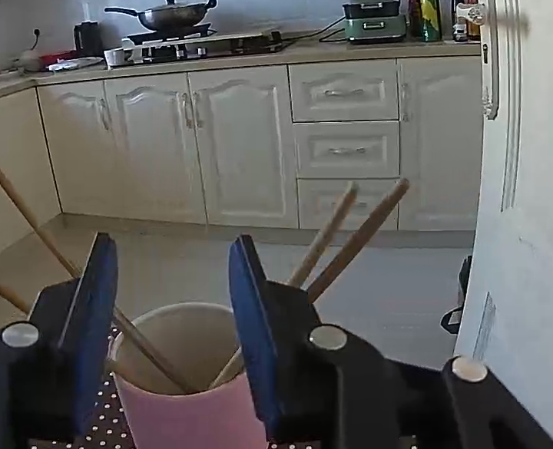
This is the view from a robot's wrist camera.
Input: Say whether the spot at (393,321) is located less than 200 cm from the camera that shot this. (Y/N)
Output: Y
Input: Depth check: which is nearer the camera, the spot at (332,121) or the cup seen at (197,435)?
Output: cup seen at (197,435)
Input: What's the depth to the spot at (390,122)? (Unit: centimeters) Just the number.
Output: 161.0
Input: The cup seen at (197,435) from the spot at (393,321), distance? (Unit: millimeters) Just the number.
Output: 1275
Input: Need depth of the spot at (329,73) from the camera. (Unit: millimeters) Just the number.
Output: 1583
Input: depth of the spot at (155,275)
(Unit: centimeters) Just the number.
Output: 174.6
